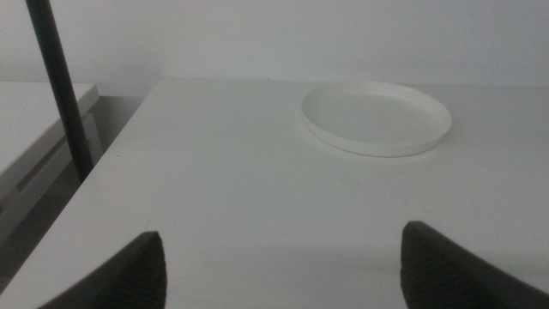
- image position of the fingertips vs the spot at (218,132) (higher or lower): lower
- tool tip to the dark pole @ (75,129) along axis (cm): 30.6
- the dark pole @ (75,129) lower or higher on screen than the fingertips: higher
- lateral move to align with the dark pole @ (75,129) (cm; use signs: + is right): -21.9
